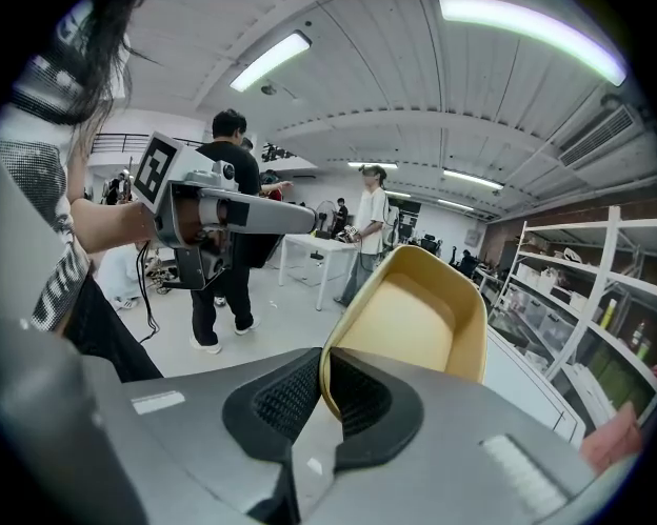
The distance between the lens and the point at x=340, y=136 is 10 feet.
Relative to the camera, the point at x=314, y=304 sits at a depth of 7 feet.
Out of the point at x=291, y=323 and the point at x=330, y=309, closest to the camera is the point at x=291, y=323.
